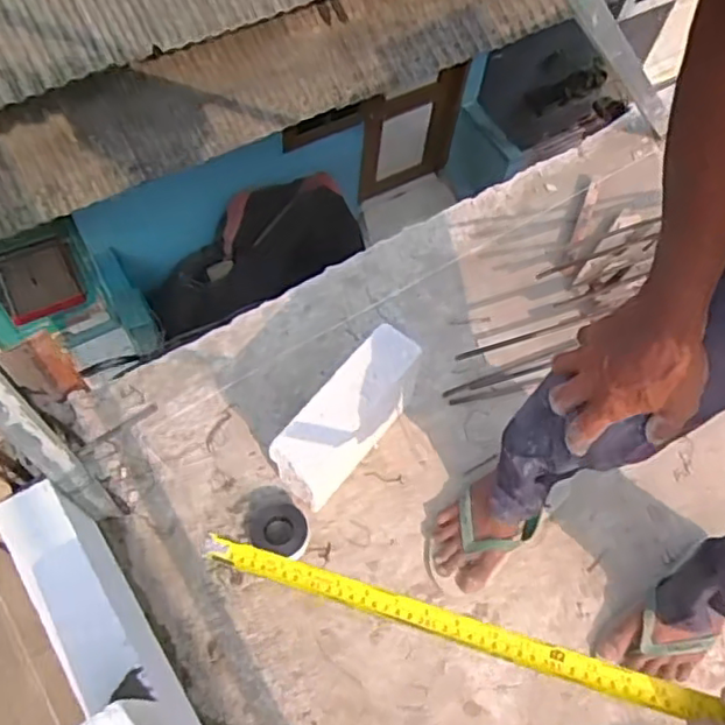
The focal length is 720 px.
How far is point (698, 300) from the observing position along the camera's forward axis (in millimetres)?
534

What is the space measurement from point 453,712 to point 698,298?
72.3 cm

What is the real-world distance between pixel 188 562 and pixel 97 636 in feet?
0.915

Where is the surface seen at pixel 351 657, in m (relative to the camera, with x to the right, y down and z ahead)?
(-0.016, 0.421, 1.031)

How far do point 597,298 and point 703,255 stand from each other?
2.526 ft

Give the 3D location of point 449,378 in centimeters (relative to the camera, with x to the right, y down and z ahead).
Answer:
(14.6, 2.6, 121.9)

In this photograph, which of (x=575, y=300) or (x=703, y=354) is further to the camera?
(x=575, y=300)

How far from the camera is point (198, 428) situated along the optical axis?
3.837 ft

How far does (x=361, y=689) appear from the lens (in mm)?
1006

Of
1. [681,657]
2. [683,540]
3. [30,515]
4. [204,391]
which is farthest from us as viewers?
[204,391]

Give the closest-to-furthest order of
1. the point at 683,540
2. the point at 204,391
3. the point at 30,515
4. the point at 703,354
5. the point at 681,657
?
1. the point at 703,354
2. the point at 30,515
3. the point at 681,657
4. the point at 683,540
5. the point at 204,391

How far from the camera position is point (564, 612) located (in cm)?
105.8

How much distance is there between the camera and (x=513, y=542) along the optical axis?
1.063 m

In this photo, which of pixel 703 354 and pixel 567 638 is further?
pixel 567 638

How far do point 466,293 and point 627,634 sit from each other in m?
0.611

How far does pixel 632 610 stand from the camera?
105.5cm

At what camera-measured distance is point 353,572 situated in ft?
3.493

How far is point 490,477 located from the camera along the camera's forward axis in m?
1.127

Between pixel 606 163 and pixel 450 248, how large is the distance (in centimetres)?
36.9

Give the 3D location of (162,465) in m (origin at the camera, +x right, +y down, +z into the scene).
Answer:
(-0.314, 0.162, 1.137)

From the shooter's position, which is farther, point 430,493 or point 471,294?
point 471,294

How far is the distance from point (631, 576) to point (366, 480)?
16.57 inches

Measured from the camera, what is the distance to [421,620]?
57.9cm
